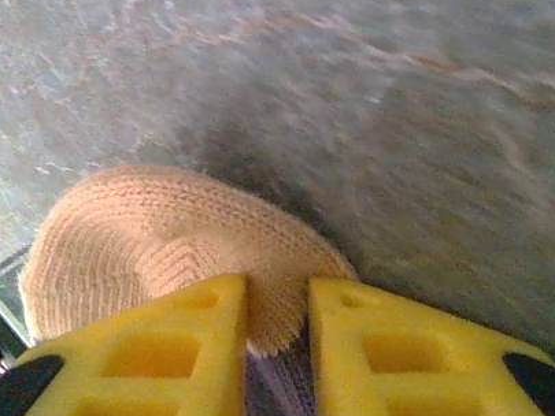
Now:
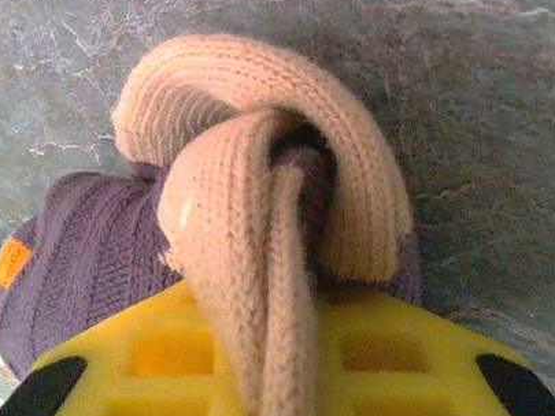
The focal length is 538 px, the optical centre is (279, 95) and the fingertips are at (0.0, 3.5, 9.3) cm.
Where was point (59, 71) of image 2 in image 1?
[45, 98]
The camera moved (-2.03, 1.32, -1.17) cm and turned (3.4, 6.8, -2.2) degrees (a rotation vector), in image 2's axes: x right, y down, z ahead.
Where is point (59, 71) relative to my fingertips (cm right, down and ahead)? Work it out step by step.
In image 1: (45, 98)
Lens distortion: small
With the camera's turn undone = (45, 98) rotated by (-3.4, -6.8, 2.2) degrees = (-37, 120)
Disparity in x = -37 - 59 = -96 px
Pixels from centre = -37 - 279 = -316 px
Depth = (focal length × move right - pixels from centre × move ahead) / disparity = (538 × (-2.03) - (-316) × (-1.17)) / (-96) = (-1092.14 - 369.72) / (-96) = -1461.86 / (-96) = 15.2 cm
Right of the camera = (x - centre x) × depth / focal length = (59 - 279) × 15.2 / 538 = -6.2 cm
Down from the camera = (y - centre y) × depth / focal length = (71 - 95) × 15.2 / 538 = -0.7 cm
Offset = (right, down, depth) - fingertips = (-6.2, -0.7, 15.2) - (0.0, 3.5, 9.3) = (-6.2, -4.2, 5.9) cm
Is that point where the fingertips would close? no
